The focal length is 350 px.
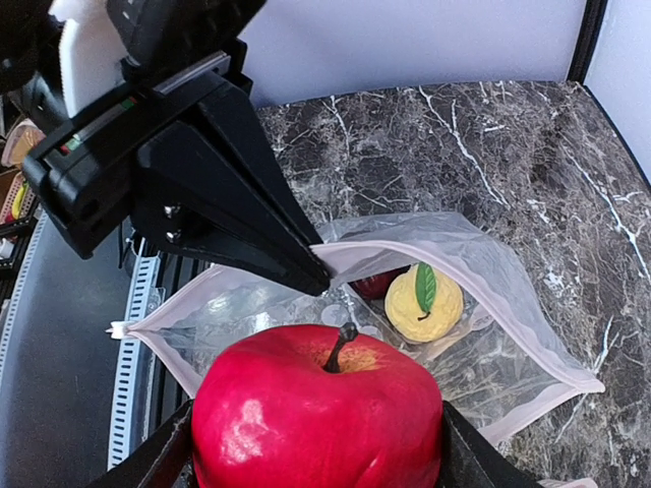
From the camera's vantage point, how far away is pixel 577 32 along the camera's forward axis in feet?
1.522

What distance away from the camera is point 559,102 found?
49.2 centimetres

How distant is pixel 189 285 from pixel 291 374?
0.097 m

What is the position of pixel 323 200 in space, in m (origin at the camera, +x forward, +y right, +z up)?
(0.484, 0.011, 0.061)

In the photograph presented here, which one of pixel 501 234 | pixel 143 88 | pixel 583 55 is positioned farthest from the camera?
pixel 583 55

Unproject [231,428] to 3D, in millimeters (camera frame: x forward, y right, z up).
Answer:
(65, -18, -39)

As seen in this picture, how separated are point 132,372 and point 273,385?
44.1cm

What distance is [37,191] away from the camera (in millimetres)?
83

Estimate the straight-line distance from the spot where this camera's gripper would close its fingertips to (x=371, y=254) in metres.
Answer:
0.057

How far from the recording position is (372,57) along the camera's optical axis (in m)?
0.567

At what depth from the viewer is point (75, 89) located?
0.080 metres

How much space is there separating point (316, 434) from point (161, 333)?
0.130m

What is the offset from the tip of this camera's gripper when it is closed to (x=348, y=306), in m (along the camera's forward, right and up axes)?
(0.285, 0.035, -0.016)

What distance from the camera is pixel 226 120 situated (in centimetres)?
10.9

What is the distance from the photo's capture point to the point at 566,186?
1.356 feet

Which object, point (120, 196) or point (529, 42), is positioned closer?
point (120, 196)

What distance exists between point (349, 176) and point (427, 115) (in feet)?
0.593

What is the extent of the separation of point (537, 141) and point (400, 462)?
55.9cm

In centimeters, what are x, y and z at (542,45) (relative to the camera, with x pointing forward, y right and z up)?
(50.3, 44.2, 38.9)

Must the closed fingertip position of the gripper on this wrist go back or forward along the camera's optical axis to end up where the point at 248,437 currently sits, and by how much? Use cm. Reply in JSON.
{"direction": "back", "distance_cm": 3.0}

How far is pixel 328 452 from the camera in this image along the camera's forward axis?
0.198 feet

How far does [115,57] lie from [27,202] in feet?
3.179

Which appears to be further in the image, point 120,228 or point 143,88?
point 120,228

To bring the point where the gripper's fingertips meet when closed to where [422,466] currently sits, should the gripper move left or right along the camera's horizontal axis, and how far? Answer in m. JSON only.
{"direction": "right", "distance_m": 0.026}

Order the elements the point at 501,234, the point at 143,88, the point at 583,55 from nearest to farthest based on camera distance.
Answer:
the point at 143,88, the point at 501,234, the point at 583,55

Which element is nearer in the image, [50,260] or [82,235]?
[82,235]

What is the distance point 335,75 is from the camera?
607 mm
